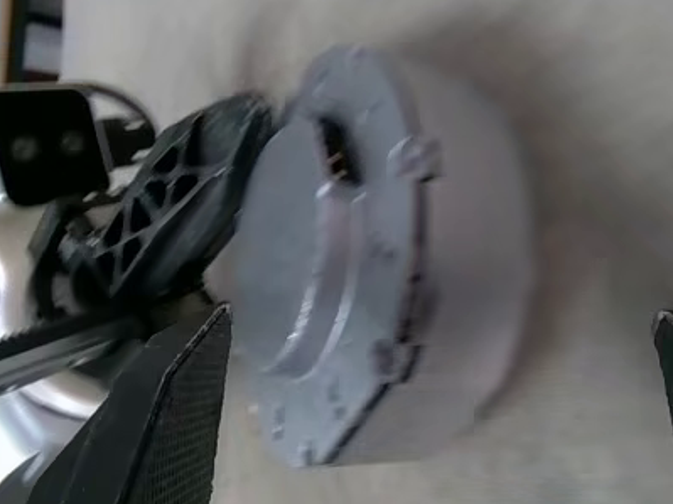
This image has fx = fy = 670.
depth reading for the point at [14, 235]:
20.8 centimetres.
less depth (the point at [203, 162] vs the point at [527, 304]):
The point at [527, 304].
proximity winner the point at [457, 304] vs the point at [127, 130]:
The point at [457, 304].
